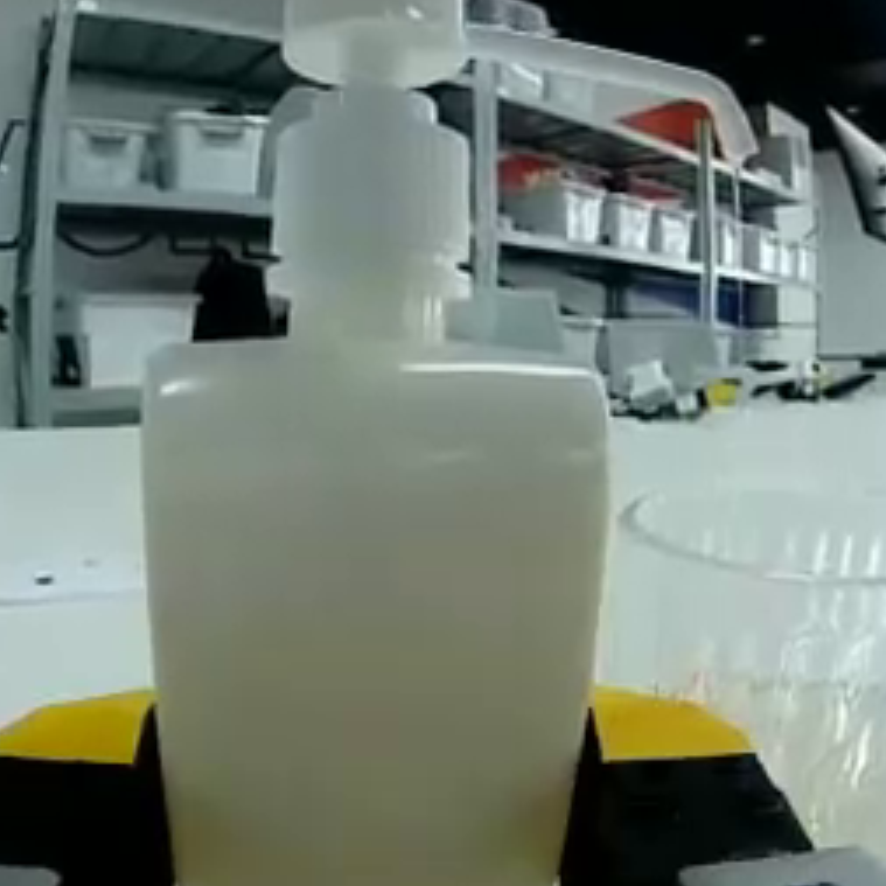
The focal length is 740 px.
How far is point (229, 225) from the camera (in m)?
2.302
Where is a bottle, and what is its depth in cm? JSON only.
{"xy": [369, 492], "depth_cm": 7.8}
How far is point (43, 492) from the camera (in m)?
0.528
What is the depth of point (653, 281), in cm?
348.6
